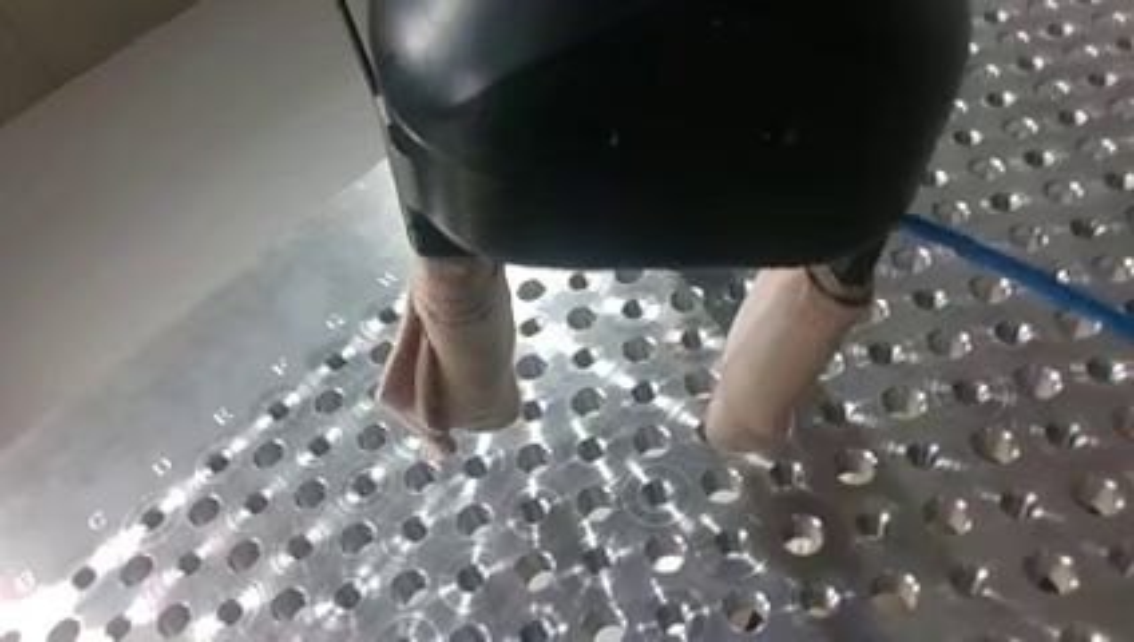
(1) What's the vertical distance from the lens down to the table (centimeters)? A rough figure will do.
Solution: ~16 centimetres
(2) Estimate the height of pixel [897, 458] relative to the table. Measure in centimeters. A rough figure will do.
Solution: ~0 centimetres
